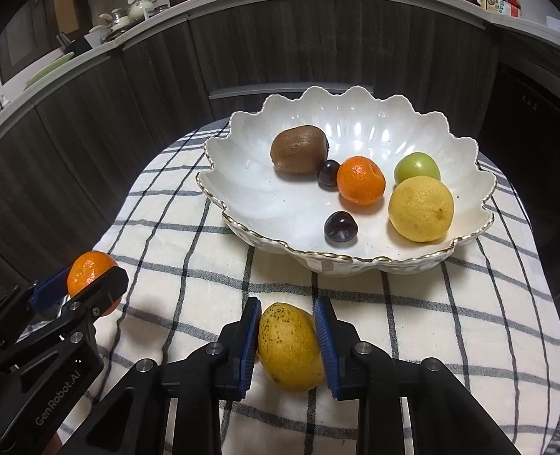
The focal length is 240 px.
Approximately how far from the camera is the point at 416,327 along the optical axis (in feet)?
0.481

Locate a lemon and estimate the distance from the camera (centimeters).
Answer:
[420, 209], 14.7 centimeters

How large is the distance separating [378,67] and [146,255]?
29.74 inches

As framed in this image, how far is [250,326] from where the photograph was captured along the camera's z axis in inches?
3.56

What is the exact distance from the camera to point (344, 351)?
72 mm

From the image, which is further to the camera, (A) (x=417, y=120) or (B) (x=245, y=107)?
(B) (x=245, y=107)

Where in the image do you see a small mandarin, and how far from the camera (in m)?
(361, 180), 0.196 m

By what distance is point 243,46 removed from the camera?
596 mm

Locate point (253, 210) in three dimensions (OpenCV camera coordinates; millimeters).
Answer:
(-25, -16, 222)

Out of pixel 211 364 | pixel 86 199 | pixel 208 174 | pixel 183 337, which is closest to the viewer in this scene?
pixel 211 364

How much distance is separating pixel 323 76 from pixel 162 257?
0.708 meters

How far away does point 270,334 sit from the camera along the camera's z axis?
3.48 inches

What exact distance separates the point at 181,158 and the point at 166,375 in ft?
1.125

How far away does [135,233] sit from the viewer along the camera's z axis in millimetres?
248

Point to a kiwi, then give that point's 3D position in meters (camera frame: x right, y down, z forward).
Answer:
(299, 150), at (0.019, -0.078, 0.228)

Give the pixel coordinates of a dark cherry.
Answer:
(328, 173)

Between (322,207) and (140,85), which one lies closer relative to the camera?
(322,207)

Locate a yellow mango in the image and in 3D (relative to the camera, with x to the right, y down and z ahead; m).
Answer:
(288, 346), at (0.003, 0.046, 0.084)

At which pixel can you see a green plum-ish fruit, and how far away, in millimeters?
(416, 168), 187 millimeters

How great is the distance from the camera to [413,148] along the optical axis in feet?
0.817

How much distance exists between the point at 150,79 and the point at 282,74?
540 millimetres

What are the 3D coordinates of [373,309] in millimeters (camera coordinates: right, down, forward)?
(71, 62, 163)

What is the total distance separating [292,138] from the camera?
23.0 centimetres
